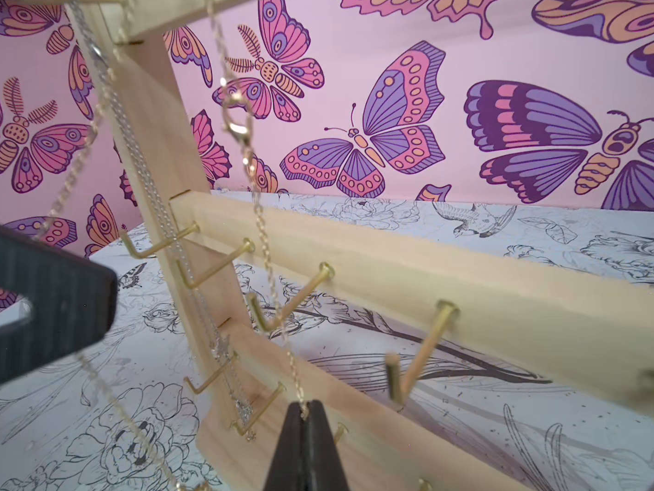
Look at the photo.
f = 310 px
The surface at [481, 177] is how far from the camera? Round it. 50 centimeters
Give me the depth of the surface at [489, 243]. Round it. 40 centimeters
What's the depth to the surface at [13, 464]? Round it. 24 centimeters
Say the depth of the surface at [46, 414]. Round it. 27 centimeters
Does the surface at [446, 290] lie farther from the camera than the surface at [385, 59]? no
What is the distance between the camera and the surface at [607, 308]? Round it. 8 centimeters
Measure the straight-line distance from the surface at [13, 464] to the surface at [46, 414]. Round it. 4 centimeters
